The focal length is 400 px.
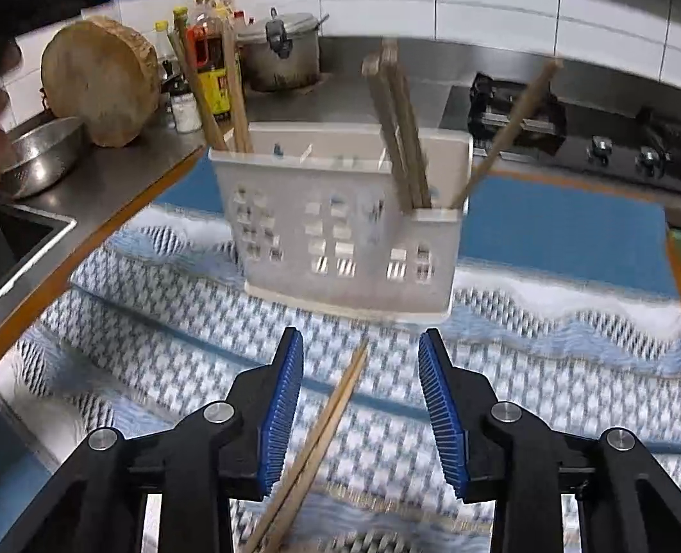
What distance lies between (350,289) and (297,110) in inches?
24.39

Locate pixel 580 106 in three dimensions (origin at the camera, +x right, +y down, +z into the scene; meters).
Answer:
(0.627, -0.431, 0.821)

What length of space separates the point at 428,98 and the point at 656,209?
61.3cm

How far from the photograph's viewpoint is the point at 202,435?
7.5cm

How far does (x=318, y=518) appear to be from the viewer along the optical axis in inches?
8.63

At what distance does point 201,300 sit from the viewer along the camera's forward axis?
1.192 feet

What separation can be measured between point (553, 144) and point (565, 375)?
542 millimetres

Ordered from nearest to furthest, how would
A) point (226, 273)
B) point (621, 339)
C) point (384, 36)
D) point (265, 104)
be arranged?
point (621, 339) < point (226, 273) < point (265, 104) < point (384, 36)

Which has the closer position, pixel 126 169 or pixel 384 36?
pixel 126 169

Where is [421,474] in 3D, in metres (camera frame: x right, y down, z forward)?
(0.052, 0.132, 0.235)

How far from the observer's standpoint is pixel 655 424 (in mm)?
220

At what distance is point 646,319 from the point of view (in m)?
0.296

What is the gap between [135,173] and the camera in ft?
2.090

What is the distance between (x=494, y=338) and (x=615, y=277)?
0.170 m

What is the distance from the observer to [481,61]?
2.863 feet

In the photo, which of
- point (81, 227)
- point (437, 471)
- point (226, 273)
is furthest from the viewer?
point (81, 227)

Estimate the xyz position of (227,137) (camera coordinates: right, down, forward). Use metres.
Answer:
(-0.095, -0.114, 0.305)

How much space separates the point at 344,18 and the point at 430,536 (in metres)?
1.139

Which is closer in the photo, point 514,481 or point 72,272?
point 514,481

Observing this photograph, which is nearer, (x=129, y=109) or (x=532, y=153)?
(x=532, y=153)

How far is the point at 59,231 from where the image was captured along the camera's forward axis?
20.17 inches

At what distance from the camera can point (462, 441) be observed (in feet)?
0.253

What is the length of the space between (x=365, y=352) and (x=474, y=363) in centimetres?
8.7
